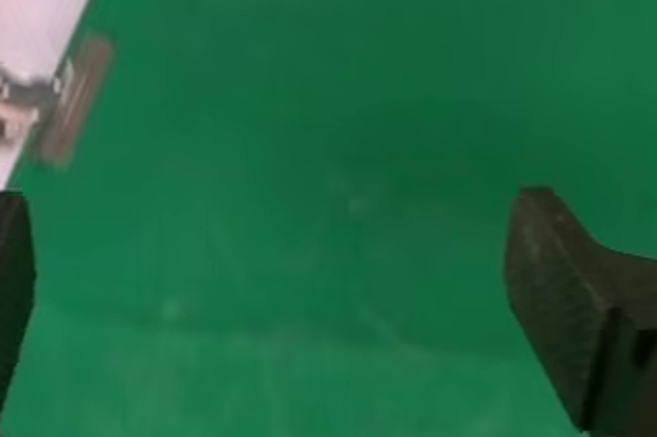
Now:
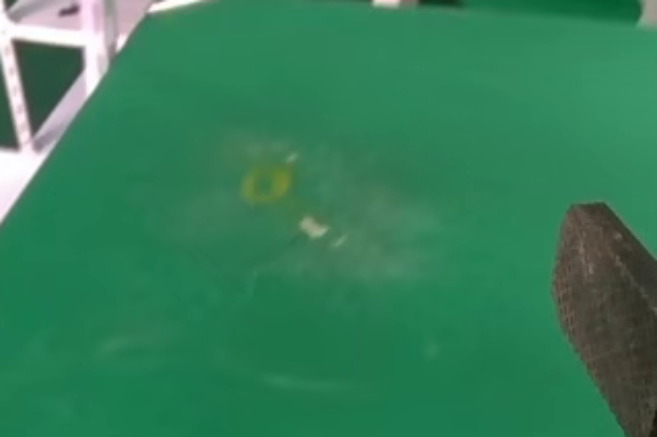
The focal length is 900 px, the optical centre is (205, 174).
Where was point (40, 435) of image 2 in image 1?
[241, 79]
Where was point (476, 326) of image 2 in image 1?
out of view
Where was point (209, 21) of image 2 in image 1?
out of view
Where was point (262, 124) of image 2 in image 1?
out of view
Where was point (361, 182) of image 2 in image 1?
out of view
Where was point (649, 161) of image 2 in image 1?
out of view
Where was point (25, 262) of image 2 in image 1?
out of view
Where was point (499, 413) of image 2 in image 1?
out of view
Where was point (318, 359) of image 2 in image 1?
out of view
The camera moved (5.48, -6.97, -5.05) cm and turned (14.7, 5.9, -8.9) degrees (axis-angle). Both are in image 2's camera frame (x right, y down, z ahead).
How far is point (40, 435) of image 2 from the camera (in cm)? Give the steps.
Match in image 1: (241, 79)
Lens distortion: small
Corrected for the turn = (241, 79) rotated by (-14.7, -5.9, 8.9) degrees = (144, 310)
Parallax in y = 310 - 435 = -125 px
Pixels from centre = 310 - 174 = 136 px
Depth = (focal length × move down - pixels from centre × move ahead) / parallax = (900 × (-6.97) - 136 × (-5.05)) / (-125) = (-6273 - (-686.8)) / (-125) = -5586.2 / (-125) = 44.7 cm
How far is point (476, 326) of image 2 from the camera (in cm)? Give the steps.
Match in image 1: out of view, so can't triangulate
Depth ≈ 50.4 cm
